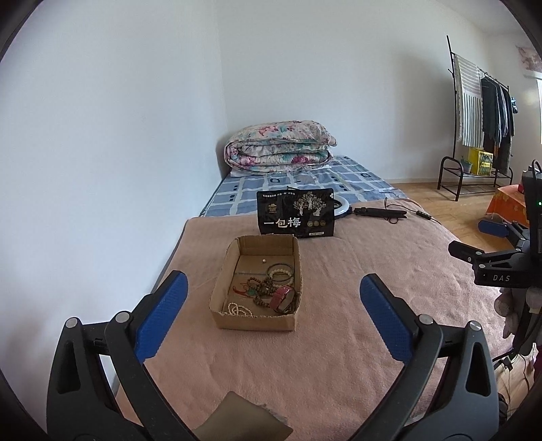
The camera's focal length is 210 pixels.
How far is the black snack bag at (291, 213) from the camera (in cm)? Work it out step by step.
Actual size ≈ 23.2 cm
Opposite edges: (257, 213), (334, 213)
Apparent size = 334 − 257 = 77 px
Depth = focal length × actual size / apparent size = 210 × 23.2 / 77 = 63.3 cm
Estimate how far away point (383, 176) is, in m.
1.90
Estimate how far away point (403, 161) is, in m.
1.82
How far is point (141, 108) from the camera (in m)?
0.45
